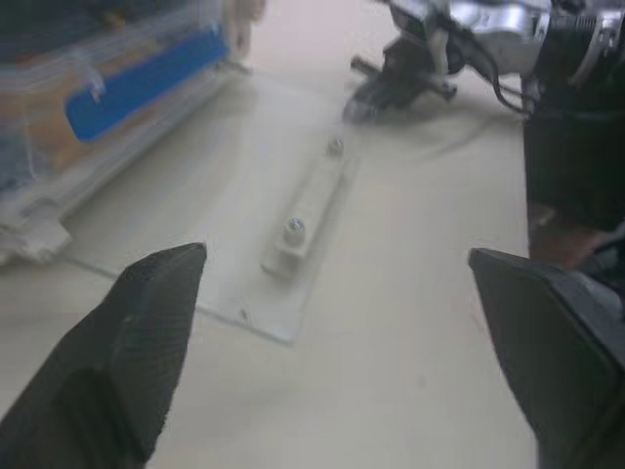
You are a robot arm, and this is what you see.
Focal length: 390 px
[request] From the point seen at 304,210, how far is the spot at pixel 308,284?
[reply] Roughly 5.6 centimeters.
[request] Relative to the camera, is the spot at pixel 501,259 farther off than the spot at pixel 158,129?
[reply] no
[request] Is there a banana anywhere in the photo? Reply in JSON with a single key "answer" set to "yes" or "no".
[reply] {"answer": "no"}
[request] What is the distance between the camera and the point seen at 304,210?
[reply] About 26.4 centimeters from the camera.
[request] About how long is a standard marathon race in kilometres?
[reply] About 42.2 kilometres
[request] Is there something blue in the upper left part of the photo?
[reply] Yes, there is a blue strip in that area.
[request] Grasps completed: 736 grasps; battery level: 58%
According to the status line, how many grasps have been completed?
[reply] 736 grasps
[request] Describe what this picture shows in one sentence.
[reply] A gripper's two dark fingers reach over a pale tabletop where a thin white plate holds a bar with two screws, with a clear container and some robotic hardware behind it.
